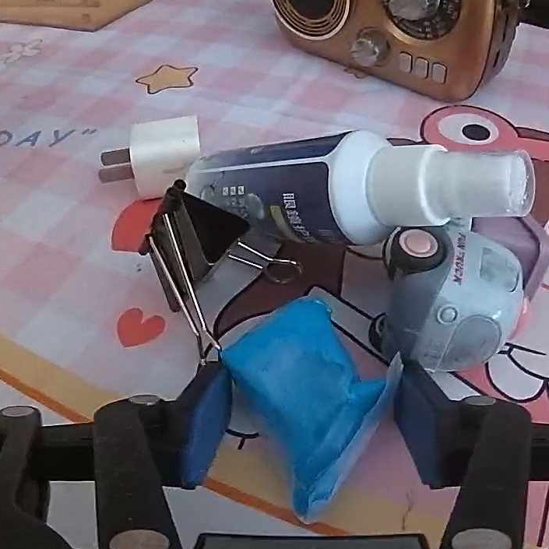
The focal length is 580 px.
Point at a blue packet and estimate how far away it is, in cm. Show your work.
Pixel: (307, 388)
Endpoints: (262, 431), (401, 362)
Size in pixels = sqrt((401 - 262)^2 + (431 - 362)^2) = 155 px
Actual size ≈ 3.8 cm
Distance = focal length * actual size / size in pixels = 580 * 3.8 / 155 = 14.2 cm
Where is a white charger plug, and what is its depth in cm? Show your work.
Pixel: (160, 153)
Endpoints: (129, 177), (196, 117)
Size in pixels = sqrt((196 - 129)^2 + (177 - 117)^2) = 90 px
Actual size ≈ 3.6 cm
Distance = focal length * actual size / size in pixels = 580 * 3.6 / 90 = 23.2 cm
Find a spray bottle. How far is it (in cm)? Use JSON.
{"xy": [353, 191], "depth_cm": 15.3}
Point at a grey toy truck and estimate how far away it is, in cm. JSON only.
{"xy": [451, 304], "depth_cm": 14.6}
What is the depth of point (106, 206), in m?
0.230
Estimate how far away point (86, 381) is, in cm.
16.9
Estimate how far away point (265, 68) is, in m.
0.315
